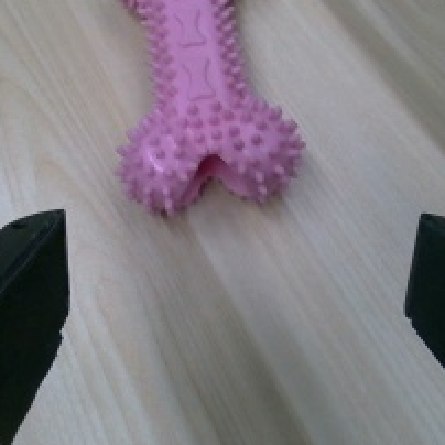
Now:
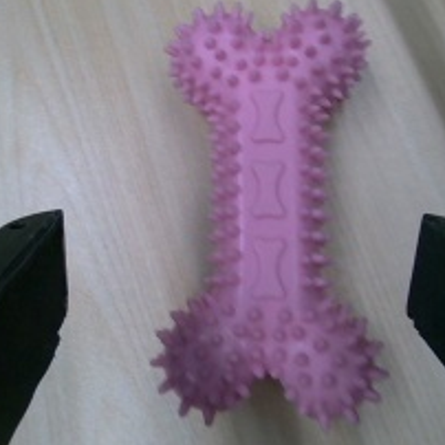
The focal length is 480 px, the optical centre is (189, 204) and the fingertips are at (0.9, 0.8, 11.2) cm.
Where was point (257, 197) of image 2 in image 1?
[183, 34]
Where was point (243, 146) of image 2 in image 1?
[167, 4]
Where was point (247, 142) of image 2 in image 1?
[169, 0]
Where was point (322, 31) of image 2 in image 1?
out of view
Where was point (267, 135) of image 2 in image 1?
out of view
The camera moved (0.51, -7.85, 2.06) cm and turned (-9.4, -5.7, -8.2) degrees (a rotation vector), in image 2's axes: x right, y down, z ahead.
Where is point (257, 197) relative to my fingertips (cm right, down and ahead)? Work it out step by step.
Same point in image 1: (183, 34)
Lens distortion: small
Corrected for the turn = (183, 34) rotated by (9.4, 5.7, 8.2) degrees = (265, -58)
Shift in y = -58 - 197 = -255 px
Pixels from centre = -58 - 204 = -262 px
Depth = (focal length * move down - pixels from centre * move ahead) / shift = (480 * (-7.85) - (-262) * 2.06) / (-255) = (-3768 - (-539.72)) / (-255) = -3228.28 / (-255) = 12.7 cm
Right of the camera = (x - centre x) * depth / focal length = (257 - 189) * 12.7 / 480 = 1.8 cm
Down from the camera = (y - centre y) * depth / focal length = (197 - 204) * 12.7 / 480 = -0.2 cm
From the fingertips = (right, down, depth) - fingertips = (1.8, -0.2, 12.7) - (0.9, 0.8, 11.2) = (0.9, -1.0, 1.5) cm
Would closing now pinch that exact spot? no
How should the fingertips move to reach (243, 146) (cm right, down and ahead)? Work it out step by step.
Same point in image 1: (167, 4)
Lens distortion: small
Corrected for the turn = (167, 4) rotated by (9.4, 5.7, 8.2) degrees = (252, -95)
Shift in y = -95 - 146 = -241 px
Pixels from centre = -95 - 204 = -299 px
Depth = (focal length * move down - pixels from centre * move ahead) / shift = (480 * (-7.85) - (-299) * 2.06) / (-241) = (-3768 - (-615.94)) / (-241) = -3152.06 / (-241) = 13.1 cm
Right of the camera = (x - centre x) * depth / focal length = (243 - 189) * 13.1 / 480 = 1.5 cm
Down from the camera = (y - centre y) * depth / focal length = (146 - 204) * 13.1 / 480 = -1.6 cm
From the fingertips = (right, down, depth) - fingertips = (1.5, -1.6, 13.1) - (0.9, 0.8, 11.2) = (0.6, -2.4, 1.9) cm
Would closing now pinch that exact spot? no
